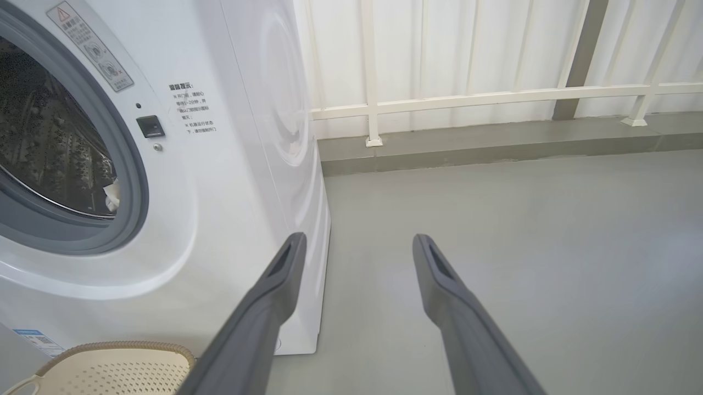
which is nearer, the cream perforated basket at 110,368 or the white washing machine at 242,181
white washing machine
How far into the scene is the white railing at 467,99, counting from the camera in centimetres? Just the number.
101.5
I want to know how far the point at 581,30 is from the camera. (in centimetres) Just the number.
90.7
Estimate the real-world distance between the white railing at 467,99 and the white washing machine at 242,181. (in centimetres) Just the number.
98.3
What's the camera depth reading for the point at 251,299 in centimetres? Just the number.
7.0
